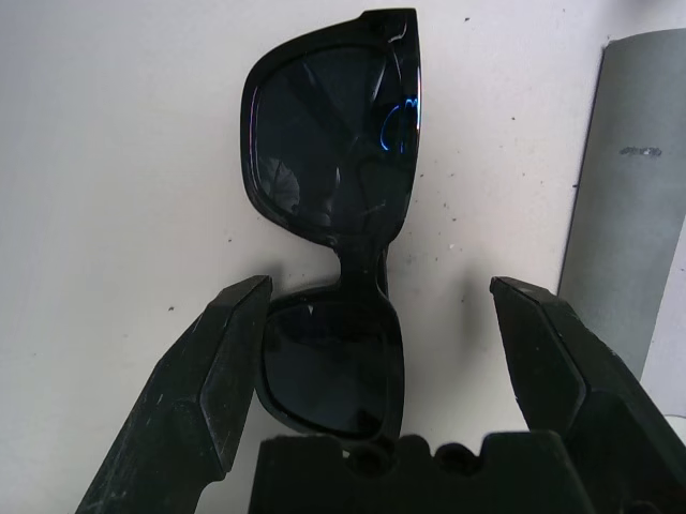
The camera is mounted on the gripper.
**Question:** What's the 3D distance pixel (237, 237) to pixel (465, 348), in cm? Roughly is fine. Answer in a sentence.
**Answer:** The distance of pixel (237, 237) from pixel (465, 348) is about 10 centimeters.

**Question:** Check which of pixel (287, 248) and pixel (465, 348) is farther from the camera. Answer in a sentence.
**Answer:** Seen from the camera, of pixel (287, 248) and pixel (465, 348) the further one is pixel (465, 348).

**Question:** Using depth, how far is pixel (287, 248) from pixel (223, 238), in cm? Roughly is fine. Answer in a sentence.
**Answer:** The real-world distance between pixel (287, 248) and pixel (223, 238) is approximately 2 centimeters.

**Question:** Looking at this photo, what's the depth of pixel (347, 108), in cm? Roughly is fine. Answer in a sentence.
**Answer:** In camera coordinates, pixel (347, 108) has a depth of 12 centimeters.

